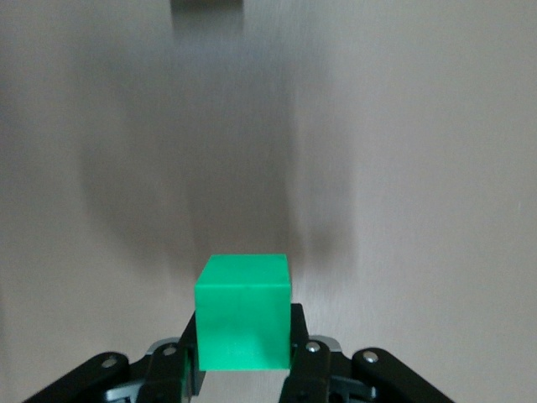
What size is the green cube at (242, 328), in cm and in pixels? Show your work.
Real size ≈ 4.9 cm
Opposite edges: (242, 255), (242, 369)
Size in pixels = 369 - 255 = 114 px
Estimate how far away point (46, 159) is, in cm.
16.6
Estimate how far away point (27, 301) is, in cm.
17.4
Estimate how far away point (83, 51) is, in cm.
16.1
